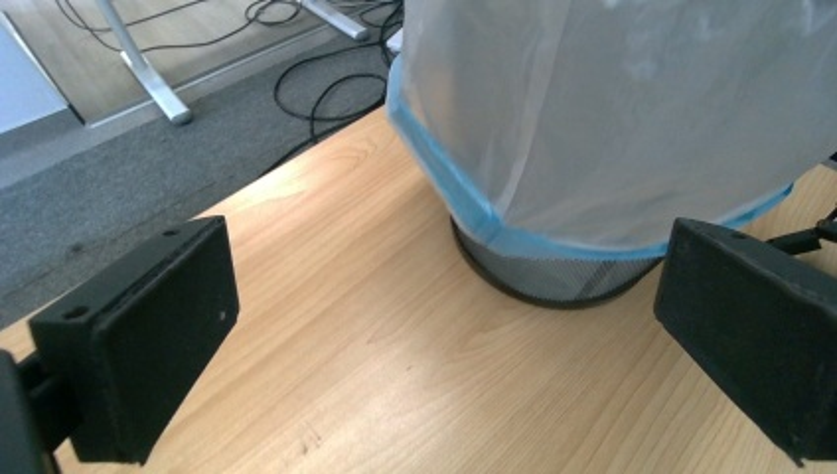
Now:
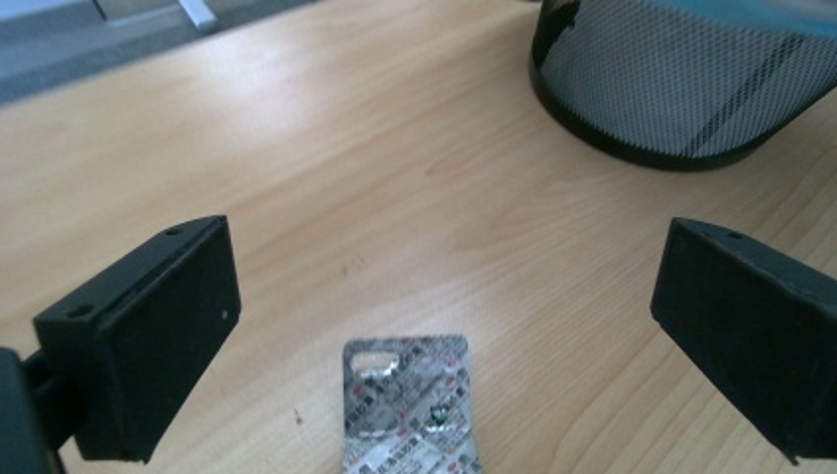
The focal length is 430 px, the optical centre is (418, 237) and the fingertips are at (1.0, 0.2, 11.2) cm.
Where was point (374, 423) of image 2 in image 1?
out of view
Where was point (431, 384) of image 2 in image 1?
out of view
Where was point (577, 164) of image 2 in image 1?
[493, 314]
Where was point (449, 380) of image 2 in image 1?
out of view
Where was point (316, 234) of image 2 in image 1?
[280, 416]
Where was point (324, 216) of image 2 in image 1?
[286, 397]
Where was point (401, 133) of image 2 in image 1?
[345, 304]
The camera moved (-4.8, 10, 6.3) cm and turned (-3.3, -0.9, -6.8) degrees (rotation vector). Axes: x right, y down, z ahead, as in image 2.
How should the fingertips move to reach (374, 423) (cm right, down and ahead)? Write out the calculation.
Match in image 1: out of view, so can't triangulate
Depth ~ 19.0 cm
Right of the camera = (x - centre x) * depth / focal length = (374 - 418) * 19.0 / 430 = -1.9 cm
Down from the camera = (y - centre y) * depth / focal length = (423 - 237) * 19.0 / 430 = 8.2 cm
Offset = (right, down, depth) - fingertips = (-1.9, 8.2, 19.0) - (1.0, 0.2, 11.2) = (-2.9, 8.0, 7.8) cm
If I closed now, would that point be between the fingertips? no
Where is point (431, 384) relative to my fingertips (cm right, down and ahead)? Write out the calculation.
Match in image 1: out of view, so can't triangulate
Depth ~ 19.3 cm
Right of the camera = (x - centre x) * depth / focal length = (431 - 418) * 19.3 / 430 = 0.6 cm
Down from the camera = (y - centre y) * depth / focal length = (384 - 237) * 19.3 / 430 = 6.6 cm
Offset = (right, down, depth) - fingertips = (0.6, 6.6, 19.3) - (1.0, 0.2, 11.2) = (-0.4, 6.4, 8.1) cm
If I closed now, would that point be between the fingertips? no
